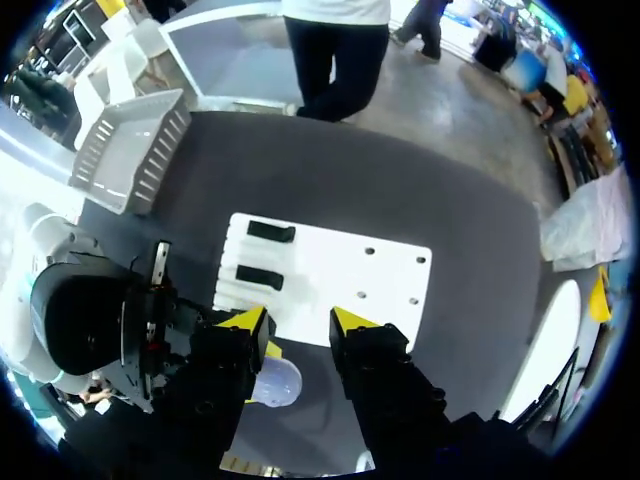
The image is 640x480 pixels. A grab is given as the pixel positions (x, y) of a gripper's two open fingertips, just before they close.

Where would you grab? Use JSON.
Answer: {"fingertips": [[269, 248], [276, 218]]}

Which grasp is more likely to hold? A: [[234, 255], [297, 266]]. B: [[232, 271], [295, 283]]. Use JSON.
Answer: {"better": "B", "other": "slips"}

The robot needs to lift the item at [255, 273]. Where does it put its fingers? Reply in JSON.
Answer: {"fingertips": [[260, 291], [266, 261]]}

